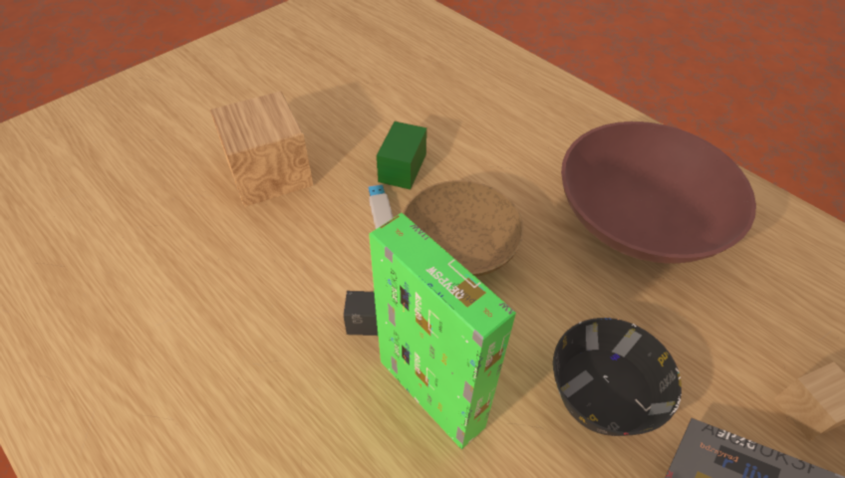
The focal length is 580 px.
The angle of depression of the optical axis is 51 deg.
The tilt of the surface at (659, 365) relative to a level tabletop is 71 deg.
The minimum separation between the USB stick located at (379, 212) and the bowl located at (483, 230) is 1.5 cm.
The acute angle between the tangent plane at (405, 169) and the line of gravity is 0 deg.
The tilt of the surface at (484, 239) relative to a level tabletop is 0 deg.
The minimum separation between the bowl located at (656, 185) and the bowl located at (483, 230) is 3.6 cm.
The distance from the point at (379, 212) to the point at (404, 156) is 4.9 cm.
